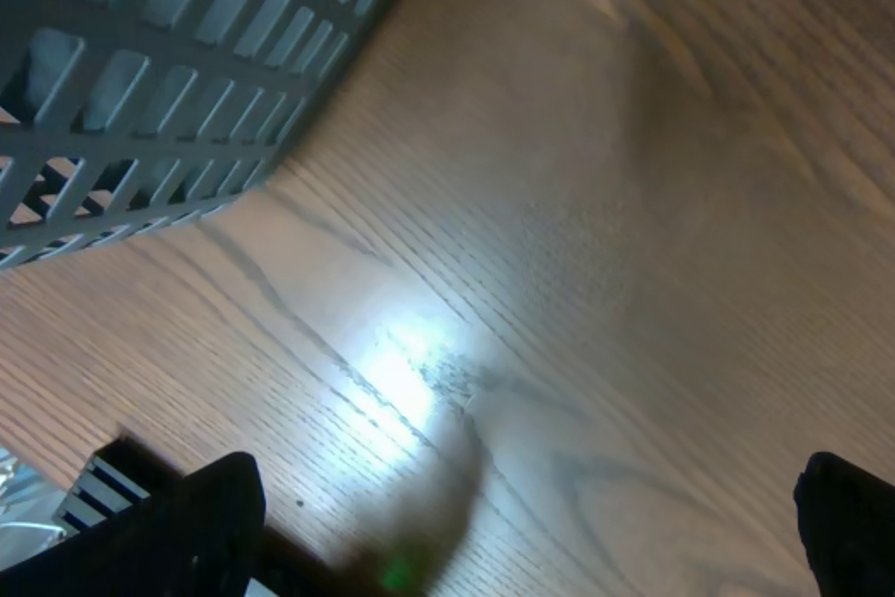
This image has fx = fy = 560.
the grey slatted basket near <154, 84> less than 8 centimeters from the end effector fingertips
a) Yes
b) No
b
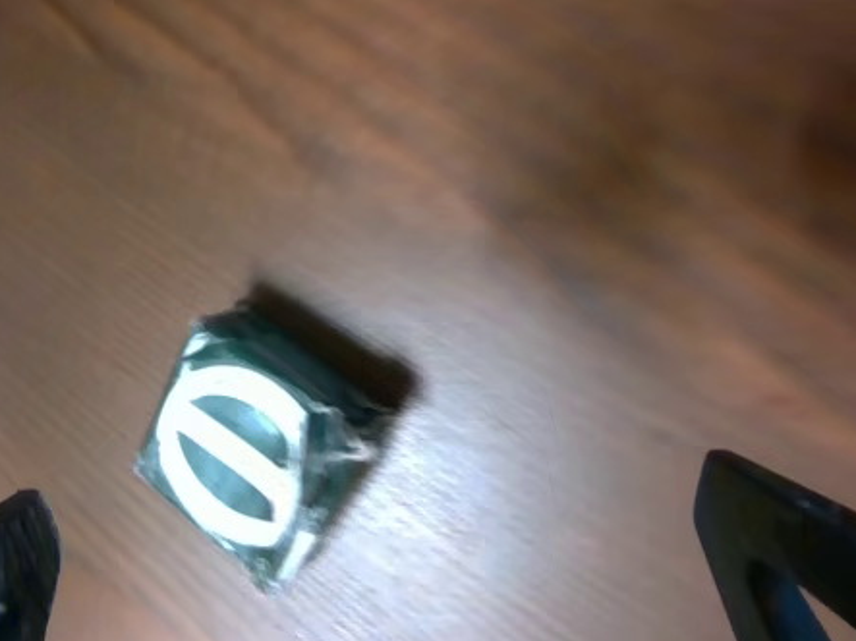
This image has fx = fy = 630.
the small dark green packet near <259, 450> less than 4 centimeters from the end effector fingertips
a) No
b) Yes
a
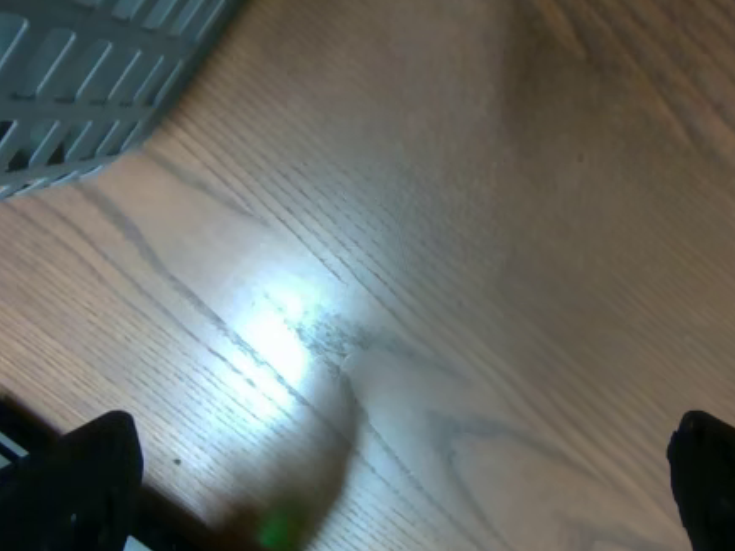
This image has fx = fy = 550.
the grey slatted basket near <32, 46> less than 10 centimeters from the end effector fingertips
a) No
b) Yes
a
